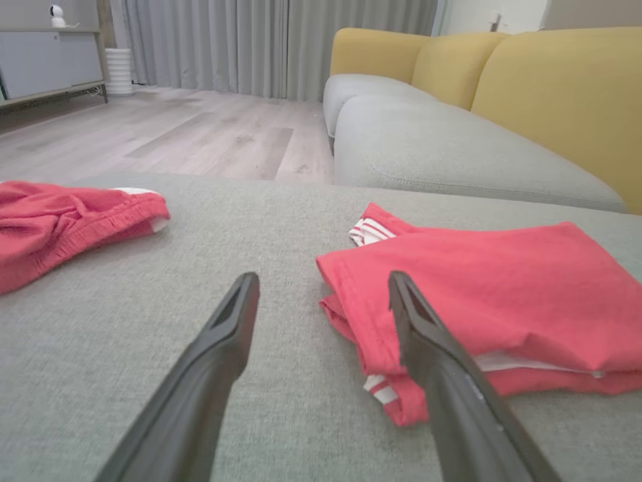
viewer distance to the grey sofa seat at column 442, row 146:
707 mm
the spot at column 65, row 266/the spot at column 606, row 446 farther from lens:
the spot at column 65, row 266
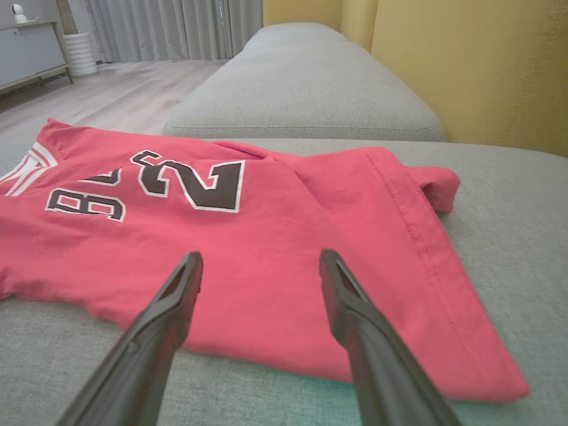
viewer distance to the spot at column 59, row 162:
285 mm
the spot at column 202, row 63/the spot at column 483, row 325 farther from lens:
the spot at column 202, row 63
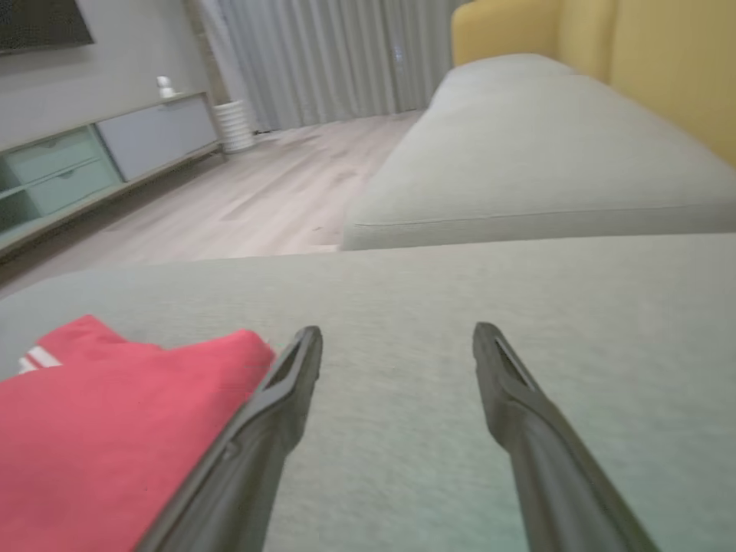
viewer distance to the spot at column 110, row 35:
2499 mm
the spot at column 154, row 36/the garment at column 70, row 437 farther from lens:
the spot at column 154, row 36
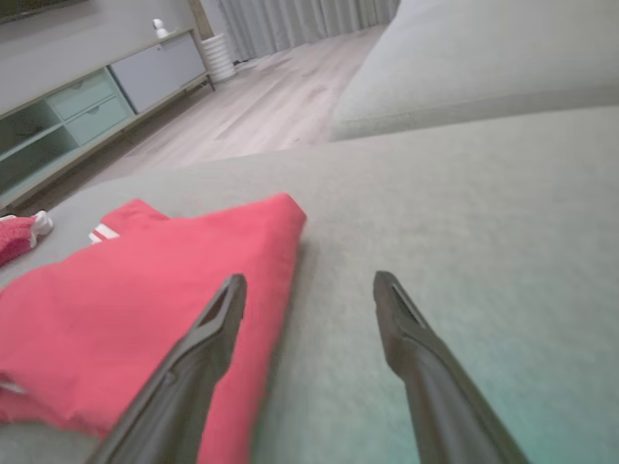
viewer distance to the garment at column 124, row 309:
159 mm
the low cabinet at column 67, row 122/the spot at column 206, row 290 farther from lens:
the low cabinet at column 67, row 122
